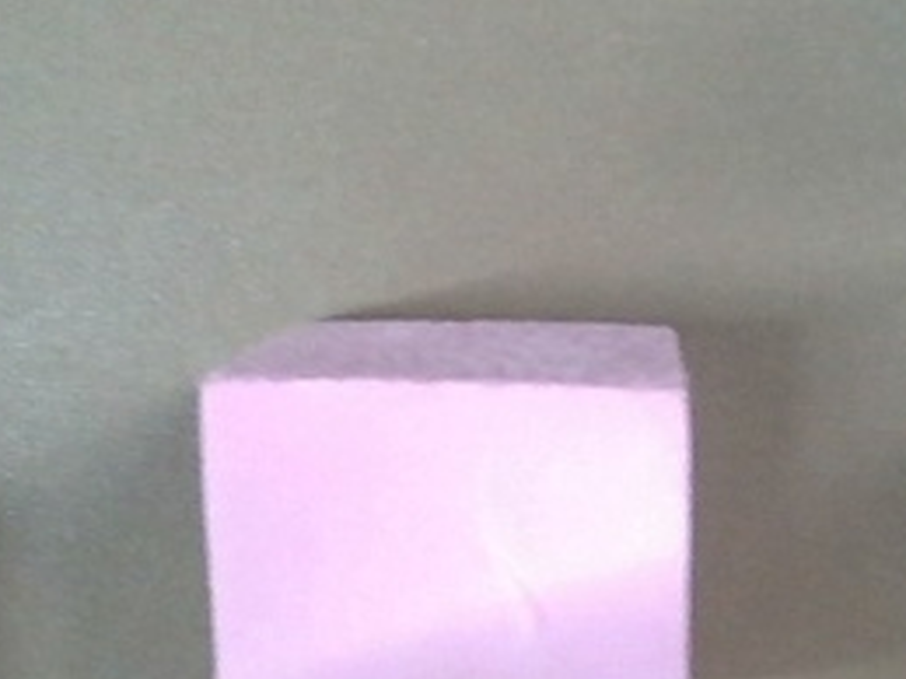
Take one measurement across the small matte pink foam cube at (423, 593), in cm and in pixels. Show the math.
Real span ≈ 5.9 cm
Endpoints: (215, 593), (687, 593)
Span in the image = 687 - 215 = 472 px
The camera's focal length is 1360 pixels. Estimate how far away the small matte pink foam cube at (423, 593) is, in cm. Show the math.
Distance from the camera = focal length · real span / span in the image = 1360 · 5.9 / 472 = 17.0 cm
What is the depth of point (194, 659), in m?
0.24
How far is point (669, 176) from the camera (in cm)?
21.5
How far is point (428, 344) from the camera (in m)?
0.20
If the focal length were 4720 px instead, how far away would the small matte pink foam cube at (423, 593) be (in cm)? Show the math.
Distance from the camera = focal length · real span / span in the image = 4720 · 5.9 / 472 = 59.0 cm
